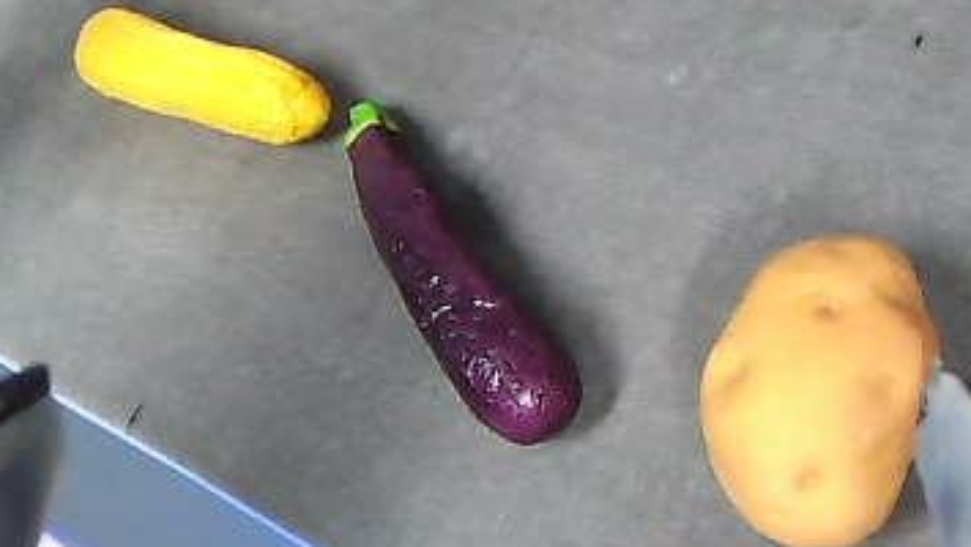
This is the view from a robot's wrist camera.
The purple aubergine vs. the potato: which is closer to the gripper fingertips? the potato
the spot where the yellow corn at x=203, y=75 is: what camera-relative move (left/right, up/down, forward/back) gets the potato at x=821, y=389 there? 0.213 meters to the left / 0.099 meters up / 0.173 meters forward
